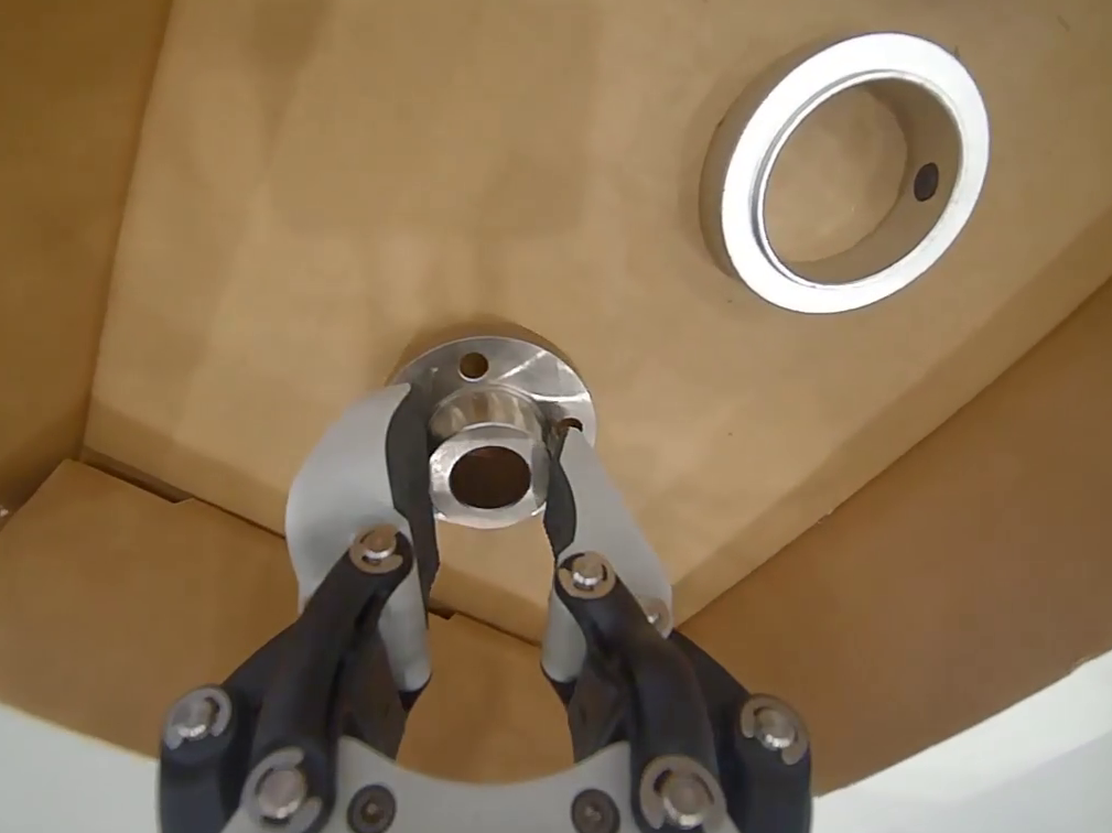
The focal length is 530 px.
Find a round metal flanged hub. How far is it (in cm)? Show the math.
Pixel: (497, 399)
Edge pixels: (475, 336), (533, 515)
Apparent size = √((533 - 475)² + (515 - 336)²) = 188 px
Real size ≈ 4.4 cm
Distance from the camera = focal length · real size / apparent size = 530 · 4.4 / 188 = 12.4 cm
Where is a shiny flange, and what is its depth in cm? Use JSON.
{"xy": [934, 96], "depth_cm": 8.5}
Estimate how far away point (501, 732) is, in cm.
15.6
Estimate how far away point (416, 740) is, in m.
0.142
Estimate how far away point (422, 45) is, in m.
0.097
